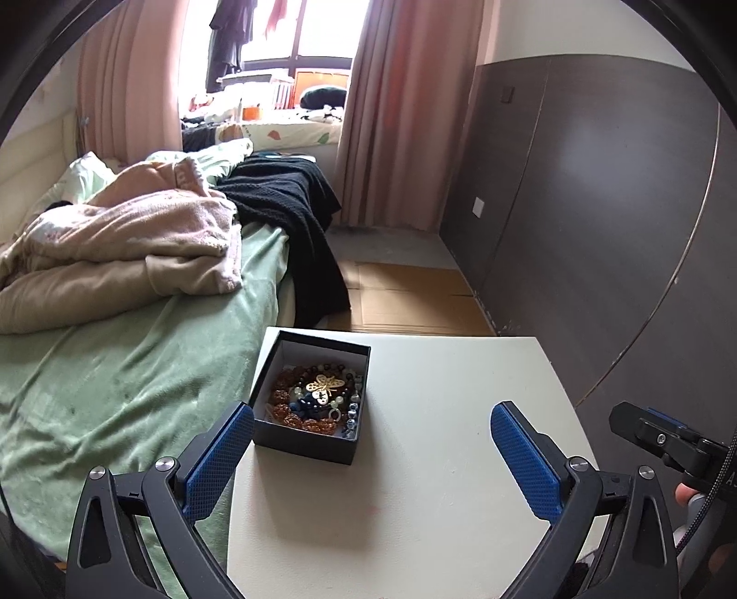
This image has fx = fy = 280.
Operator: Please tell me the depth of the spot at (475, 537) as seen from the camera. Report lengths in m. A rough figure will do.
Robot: 0.20 m from the camera.
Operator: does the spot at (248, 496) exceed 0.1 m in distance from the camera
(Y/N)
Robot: Y
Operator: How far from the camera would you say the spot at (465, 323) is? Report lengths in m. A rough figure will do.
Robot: The spot at (465, 323) sits about 1.15 m away.
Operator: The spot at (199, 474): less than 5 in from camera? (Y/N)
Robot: Y
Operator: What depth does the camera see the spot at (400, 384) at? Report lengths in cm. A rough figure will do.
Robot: Roughly 34 cm.
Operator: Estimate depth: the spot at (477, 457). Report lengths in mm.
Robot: I'd estimate 276 mm.
